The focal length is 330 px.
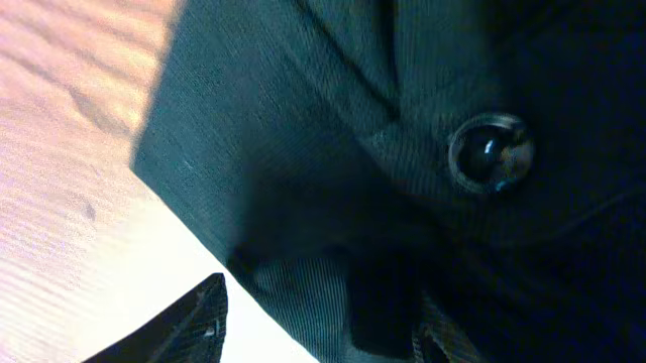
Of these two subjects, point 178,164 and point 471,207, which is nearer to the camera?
point 471,207

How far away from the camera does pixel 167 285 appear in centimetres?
13.3

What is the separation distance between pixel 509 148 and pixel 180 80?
11.1 cm

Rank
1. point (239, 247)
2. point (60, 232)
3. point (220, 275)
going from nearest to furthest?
point (220, 275) → point (239, 247) → point (60, 232)

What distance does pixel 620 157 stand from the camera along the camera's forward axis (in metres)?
0.090

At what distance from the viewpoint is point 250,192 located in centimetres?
11.7

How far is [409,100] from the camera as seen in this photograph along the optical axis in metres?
0.098

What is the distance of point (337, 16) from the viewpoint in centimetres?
10.0

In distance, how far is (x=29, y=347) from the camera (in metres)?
0.157

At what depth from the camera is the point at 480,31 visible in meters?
0.091

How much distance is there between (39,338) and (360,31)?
197 millimetres

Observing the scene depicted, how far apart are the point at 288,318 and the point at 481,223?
0.073 metres

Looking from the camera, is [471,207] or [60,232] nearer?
[471,207]

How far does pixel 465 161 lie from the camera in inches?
3.87

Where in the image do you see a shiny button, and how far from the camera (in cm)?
[490, 151], 9.6 cm

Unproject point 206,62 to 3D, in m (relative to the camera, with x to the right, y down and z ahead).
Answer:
(-0.039, -0.041, 0.113)

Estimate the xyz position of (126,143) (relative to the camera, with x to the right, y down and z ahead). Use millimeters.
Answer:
(-76, -14, 128)

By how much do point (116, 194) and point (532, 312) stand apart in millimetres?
155
